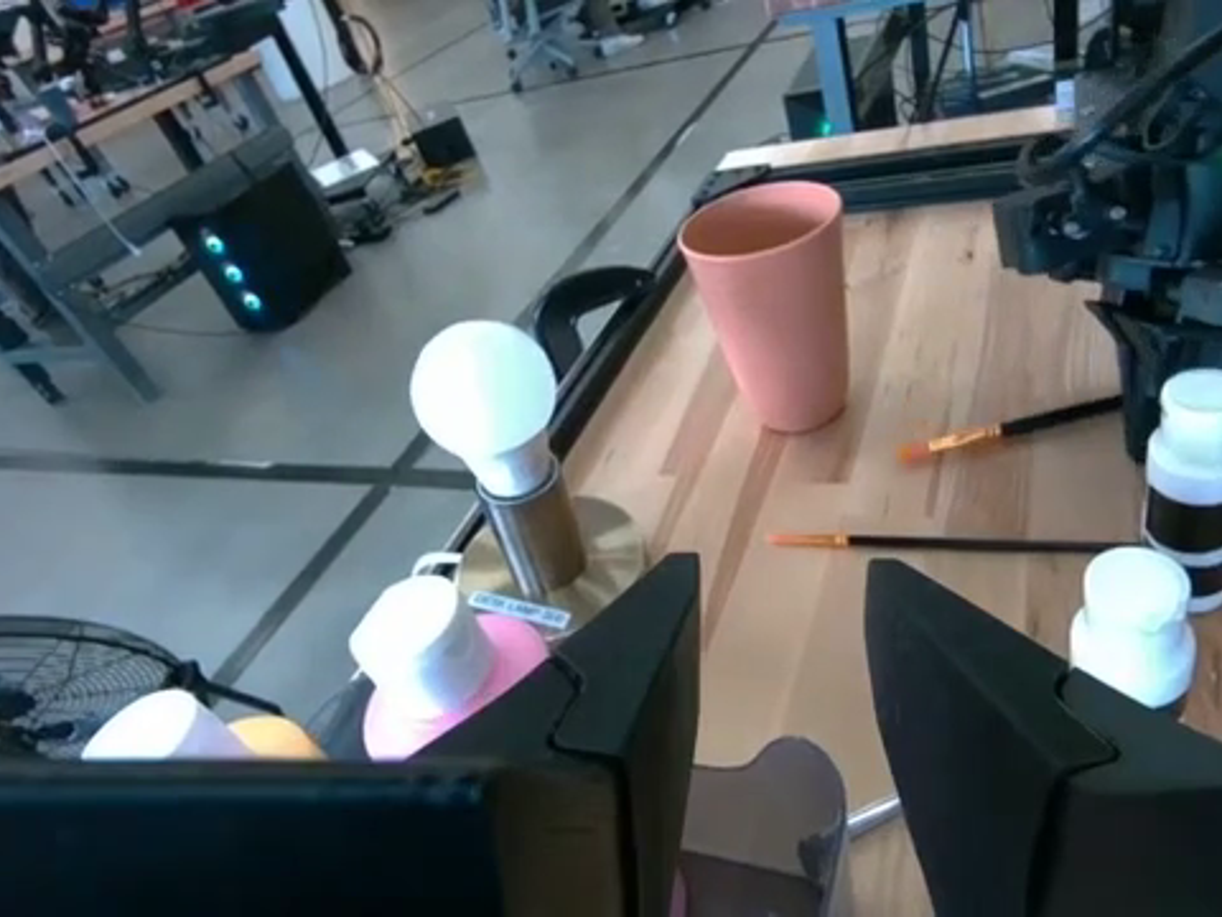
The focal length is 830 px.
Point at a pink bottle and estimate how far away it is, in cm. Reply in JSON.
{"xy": [439, 653], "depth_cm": 19.2}
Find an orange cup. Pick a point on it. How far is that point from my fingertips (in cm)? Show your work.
Where the fingertips would meet: at (789, 609), depth ≈ 11.0 cm
Orange cup: at (772, 284), depth ≈ 40.6 cm
Forward = object depth - fingertip depth = 40.6 - 11.0 = 29.6 cm
Right of the fingertips ≈ 1.9 cm
Down from the fingertips ≈ -10.8 cm
Total distance = sqrt(forward^2 + right^2 + down^2) = sqrt(29.6^2 + 1.9^2 + (-10.8)^2) = 31.6 cm
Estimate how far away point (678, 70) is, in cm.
468.0
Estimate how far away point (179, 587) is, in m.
2.026
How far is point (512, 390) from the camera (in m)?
0.334
